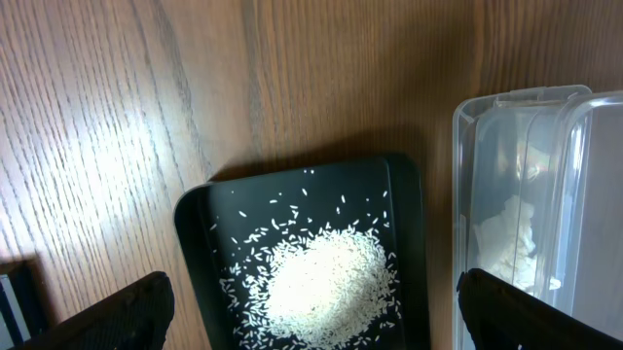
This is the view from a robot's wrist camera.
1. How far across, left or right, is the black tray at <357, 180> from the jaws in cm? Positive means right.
3.9
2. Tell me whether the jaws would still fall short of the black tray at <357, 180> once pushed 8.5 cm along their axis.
yes
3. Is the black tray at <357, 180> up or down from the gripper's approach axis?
down
